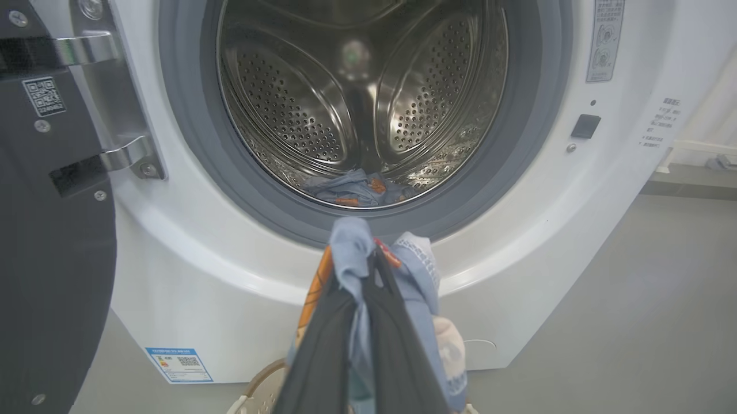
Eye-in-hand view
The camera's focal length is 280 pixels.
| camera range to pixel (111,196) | 21.0cm |
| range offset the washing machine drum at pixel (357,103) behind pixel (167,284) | 24.5cm |
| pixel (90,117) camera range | 18.4cm |
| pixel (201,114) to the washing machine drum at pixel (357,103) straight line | 36.5cm |
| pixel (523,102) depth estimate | 25.7cm |
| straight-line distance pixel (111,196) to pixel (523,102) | 34.8cm |
